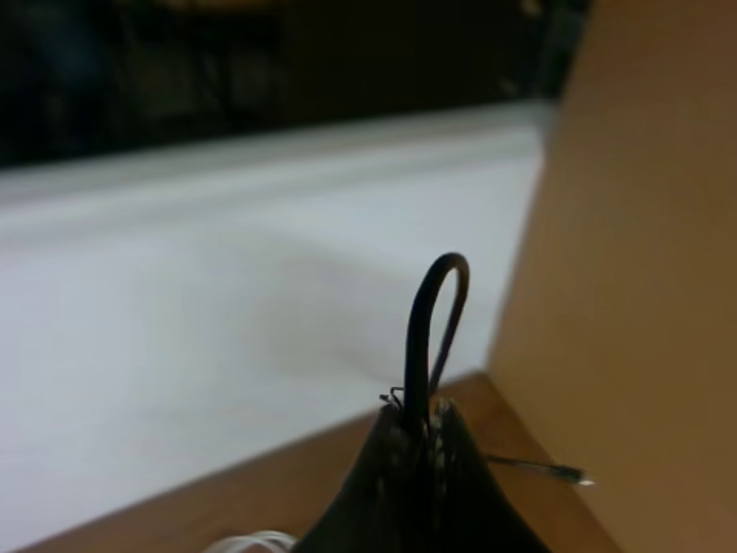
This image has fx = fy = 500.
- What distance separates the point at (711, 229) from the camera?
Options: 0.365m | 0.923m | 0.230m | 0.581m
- 0.365m
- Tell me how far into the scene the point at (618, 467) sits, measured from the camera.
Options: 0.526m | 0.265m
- 0.526m
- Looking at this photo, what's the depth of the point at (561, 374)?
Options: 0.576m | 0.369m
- 0.576m
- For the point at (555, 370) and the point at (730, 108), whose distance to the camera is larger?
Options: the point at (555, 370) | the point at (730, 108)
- the point at (555, 370)
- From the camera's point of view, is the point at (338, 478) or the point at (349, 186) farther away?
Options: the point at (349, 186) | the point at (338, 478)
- the point at (338, 478)
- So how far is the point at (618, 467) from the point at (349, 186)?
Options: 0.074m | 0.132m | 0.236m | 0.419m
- 0.419m
